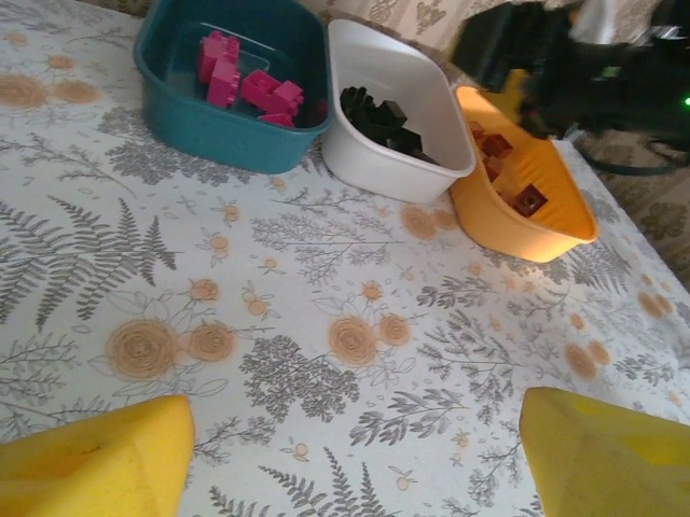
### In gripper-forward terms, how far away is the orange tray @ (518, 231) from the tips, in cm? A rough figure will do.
About 33 centimeters

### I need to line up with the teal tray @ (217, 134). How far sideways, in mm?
108 millimeters to the left

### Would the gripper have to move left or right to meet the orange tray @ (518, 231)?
Right

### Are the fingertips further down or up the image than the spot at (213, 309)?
Down

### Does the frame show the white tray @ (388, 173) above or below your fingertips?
Above

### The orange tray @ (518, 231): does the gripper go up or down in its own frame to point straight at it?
Down

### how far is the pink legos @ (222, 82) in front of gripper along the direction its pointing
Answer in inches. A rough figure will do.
About 14 inches

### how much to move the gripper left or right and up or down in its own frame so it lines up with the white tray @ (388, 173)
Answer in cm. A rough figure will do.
4 centimeters to the right and 3 centimeters down

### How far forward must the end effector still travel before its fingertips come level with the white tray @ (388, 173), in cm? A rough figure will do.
About 34 centimeters

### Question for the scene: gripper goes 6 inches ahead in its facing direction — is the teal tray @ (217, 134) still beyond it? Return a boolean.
True

